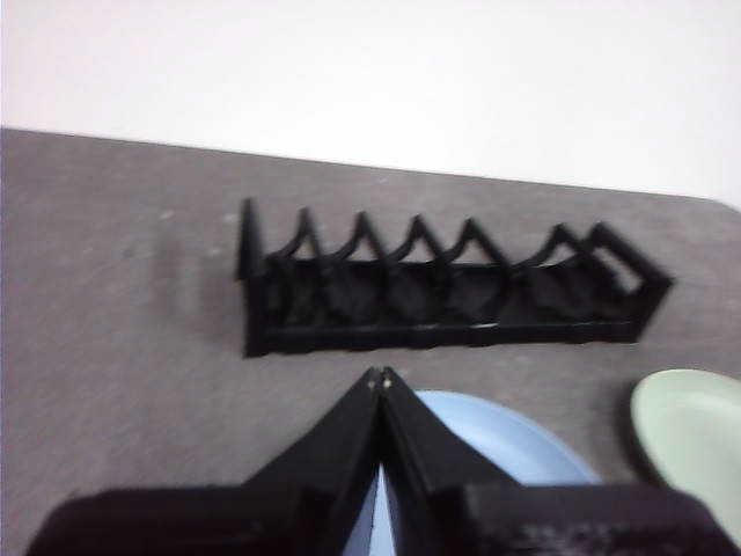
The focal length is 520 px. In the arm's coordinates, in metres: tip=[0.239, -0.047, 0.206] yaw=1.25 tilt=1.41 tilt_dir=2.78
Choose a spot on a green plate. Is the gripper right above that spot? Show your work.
Green plate: at (695, 434)
Spot straight below the gripper: below the image
Error right in the image ≈ 0.308 m
Error up in the image ≈ 0.215 m
Image right, in the arm's axes = (cos(yaw), sin(yaw)) = (cos(1.25), sin(1.25)) = (0.315, 0.949)
Image up, in the arm's axes = (-sin(yaw), cos(yaw)) = (-0.949, 0.315)
Move = error right · image right + error up · image up = 0.308 · (0.315, 0.949) + 0.215 · (-0.949, 0.315) = (-0.107, 0.360) m
Goal = tip + move = (0.239, -0.047) + (-0.107, 0.360) = (0.132, 0.313) m
Length of the move = √((-0.107)² + 0.360²) = 0.376 m
Lined up (within 0.02 m)? 0.376 ≥ 0.02, so no
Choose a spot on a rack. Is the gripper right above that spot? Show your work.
Rack: at (446, 295)
Spot straight below the gripper: below the image
Error right in the image ≈ 0.087 m
Error up in the image ≈ 0.278 m
Image right, in the arm's axes = (cos(yaw), sin(yaw)) = (cos(1.25), sin(1.25)) = (0.315, 0.949)
Image up, in the arm's axes = (-sin(yaw), cos(yaw)) = (-0.949, 0.315)
Move = error right · image right + error up · image up = 0.087 · (0.315, 0.949) + 0.278 · (-0.949, 0.315) = (-0.236, 0.170) m
Goal = tip + move = (0.239, -0.047) + (-0.236, 0.170) = (0.003, 0.123) m
Length of the move = √((-0.236)² + 0.170²) = 0.291 m
Lined up (within 0.02 m)? 0.291 ≥ 0.02, so no
